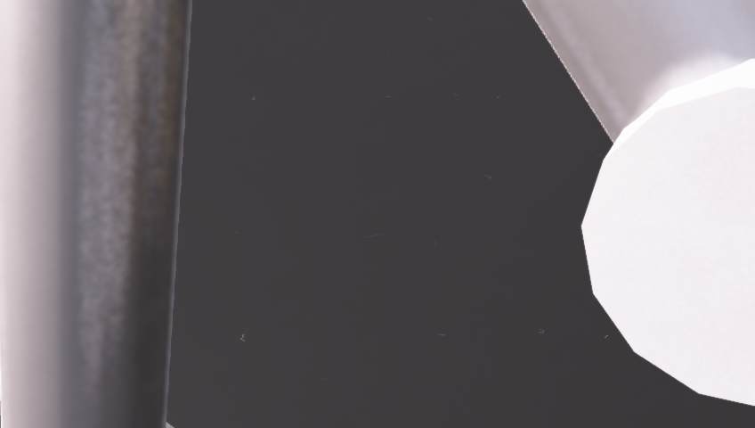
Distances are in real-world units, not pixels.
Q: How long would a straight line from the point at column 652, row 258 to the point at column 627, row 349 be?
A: 18.3 inches
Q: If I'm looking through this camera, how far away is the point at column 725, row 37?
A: 7.5 inches
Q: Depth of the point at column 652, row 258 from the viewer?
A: 7.8 inches
